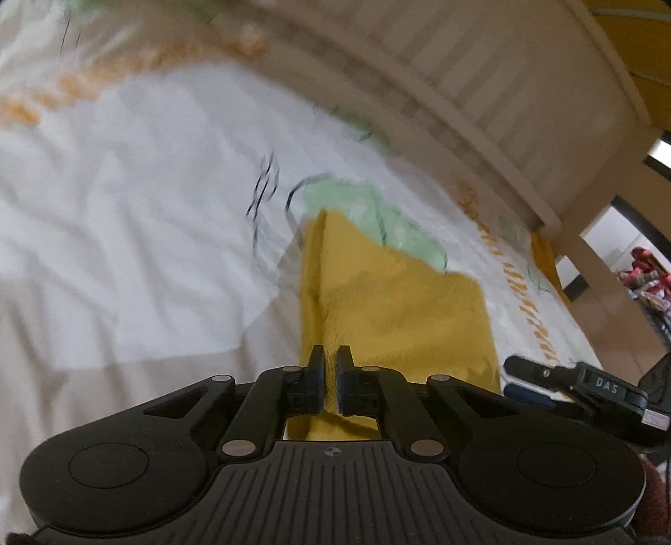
camera range to the point at <336, 16> = 74.9 centimetres.
depth reading for the point at <159, 517> = 3.5 centimetres.
the point at <384, 114> z distance from camera = 87.4 centimetres.
the point at <168, 315> camera distance = 14.2 centimetres.
the point at <492, 48> range from camera = 77.2 centimetres.
camera range to the point at <408, 174> = 67.0 centimetres.
the point at <398, 59> z-depth = 83.3 centimetres.
